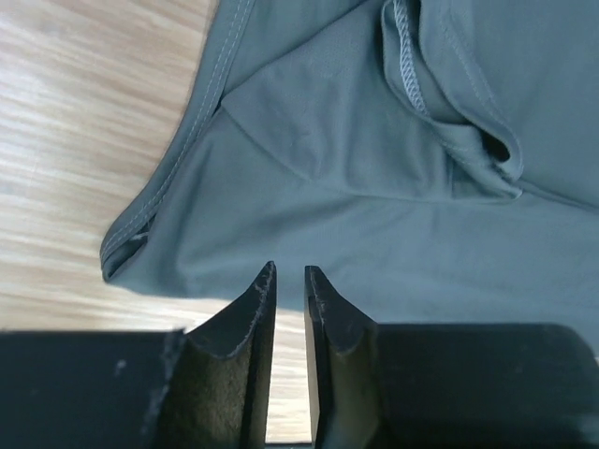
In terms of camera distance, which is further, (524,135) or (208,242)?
(524,135)

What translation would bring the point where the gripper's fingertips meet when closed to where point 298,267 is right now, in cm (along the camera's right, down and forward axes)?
(0.2, 0.6, 6.6)

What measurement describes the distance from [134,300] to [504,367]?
19.4cm

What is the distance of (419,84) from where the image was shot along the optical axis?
18.7 cm

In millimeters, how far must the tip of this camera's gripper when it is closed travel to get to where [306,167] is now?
63

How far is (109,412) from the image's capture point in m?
0.029

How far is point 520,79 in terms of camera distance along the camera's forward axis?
0.685 ft

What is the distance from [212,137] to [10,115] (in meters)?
0.080

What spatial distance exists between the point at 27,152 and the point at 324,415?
0.161m

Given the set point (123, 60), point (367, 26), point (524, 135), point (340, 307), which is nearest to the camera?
point (340, 307)

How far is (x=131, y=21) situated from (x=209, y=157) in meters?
0.062

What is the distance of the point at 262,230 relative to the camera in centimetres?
19.9

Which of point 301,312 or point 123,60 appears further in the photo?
point 301,312

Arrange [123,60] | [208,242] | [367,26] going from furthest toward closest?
1. [208,242]
2. [367,26]
3. [123,60]

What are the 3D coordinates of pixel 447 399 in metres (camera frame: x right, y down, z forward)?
(0.012, 0.014, 0.030)

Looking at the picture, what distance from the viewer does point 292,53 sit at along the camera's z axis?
16.7 centimetres

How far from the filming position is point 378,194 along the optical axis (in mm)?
211

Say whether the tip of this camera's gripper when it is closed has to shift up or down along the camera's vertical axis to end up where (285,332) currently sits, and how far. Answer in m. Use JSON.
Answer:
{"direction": "down", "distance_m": 0.048}

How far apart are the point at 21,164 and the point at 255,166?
3.93 inches

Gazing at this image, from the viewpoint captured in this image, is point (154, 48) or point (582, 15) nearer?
point (154, 48)

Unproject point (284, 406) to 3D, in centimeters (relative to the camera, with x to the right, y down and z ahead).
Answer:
(-1.1, 12.7, 25.7)

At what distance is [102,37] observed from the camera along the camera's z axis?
0.475ft

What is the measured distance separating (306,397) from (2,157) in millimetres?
226

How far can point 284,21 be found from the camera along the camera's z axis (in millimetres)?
162

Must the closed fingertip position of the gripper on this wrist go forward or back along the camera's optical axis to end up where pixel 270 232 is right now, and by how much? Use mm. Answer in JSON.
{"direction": "forward", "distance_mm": 51}

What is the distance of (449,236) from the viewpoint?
0.785 feet

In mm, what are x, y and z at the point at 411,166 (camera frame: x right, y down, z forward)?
(63, -35, 210)
